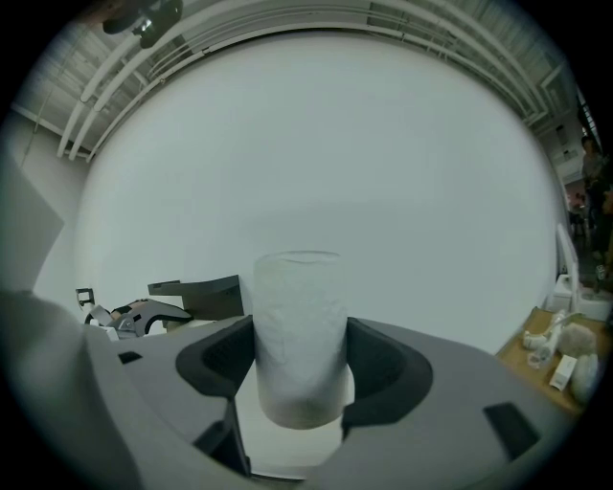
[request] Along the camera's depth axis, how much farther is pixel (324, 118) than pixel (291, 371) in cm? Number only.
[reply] 22.4
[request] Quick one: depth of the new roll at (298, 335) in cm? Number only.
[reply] 8.7
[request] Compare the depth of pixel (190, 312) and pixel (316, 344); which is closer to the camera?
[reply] pixel (316, 344)
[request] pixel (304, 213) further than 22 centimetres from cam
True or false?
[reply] True
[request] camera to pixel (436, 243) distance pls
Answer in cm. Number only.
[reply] 26.2
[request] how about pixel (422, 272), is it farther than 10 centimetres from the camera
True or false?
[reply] True
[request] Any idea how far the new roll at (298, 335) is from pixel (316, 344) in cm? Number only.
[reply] 1.4
